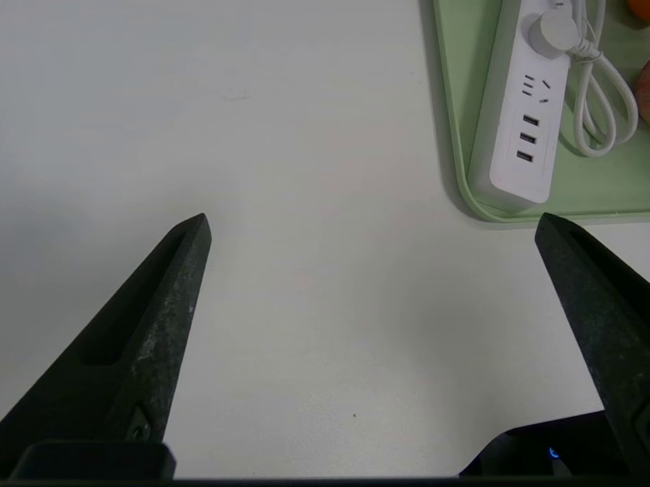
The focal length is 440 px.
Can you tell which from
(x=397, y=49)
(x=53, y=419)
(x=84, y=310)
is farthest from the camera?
(x=397, y=49)

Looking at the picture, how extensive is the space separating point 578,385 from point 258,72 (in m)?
0.323

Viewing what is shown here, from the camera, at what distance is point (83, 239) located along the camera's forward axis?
0.849 feet

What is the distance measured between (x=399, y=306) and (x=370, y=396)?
6.2cm

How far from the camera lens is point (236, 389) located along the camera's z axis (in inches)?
10.45

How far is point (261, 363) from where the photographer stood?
10.67 inches

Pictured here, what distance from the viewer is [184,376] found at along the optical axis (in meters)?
0.260

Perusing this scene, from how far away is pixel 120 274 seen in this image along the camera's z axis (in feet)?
0.855

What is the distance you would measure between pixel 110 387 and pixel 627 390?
95mm

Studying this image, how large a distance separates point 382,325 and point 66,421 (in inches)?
9.45

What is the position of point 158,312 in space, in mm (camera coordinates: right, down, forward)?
(-33, 14, 87)

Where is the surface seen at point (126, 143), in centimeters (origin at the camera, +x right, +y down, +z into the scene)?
(-12.3, -6.2, 27.3)

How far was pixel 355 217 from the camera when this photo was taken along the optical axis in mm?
299

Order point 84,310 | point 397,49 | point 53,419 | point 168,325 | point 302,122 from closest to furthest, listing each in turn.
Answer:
point 53,419 < point 168,325 < point 84,310 < point 302,122 < point 397,49

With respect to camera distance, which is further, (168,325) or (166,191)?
(166,191)

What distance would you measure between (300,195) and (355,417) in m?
0.148

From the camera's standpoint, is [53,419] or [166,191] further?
[166,191]

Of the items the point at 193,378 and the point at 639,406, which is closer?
the point at 639,406

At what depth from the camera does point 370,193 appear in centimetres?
30.4

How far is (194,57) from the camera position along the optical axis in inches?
11.44

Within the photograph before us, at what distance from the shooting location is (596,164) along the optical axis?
1.152ft

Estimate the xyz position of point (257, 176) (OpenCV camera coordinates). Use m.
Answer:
(-0.044, -0.044, 0.288)

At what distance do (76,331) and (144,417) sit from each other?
0.204 meters
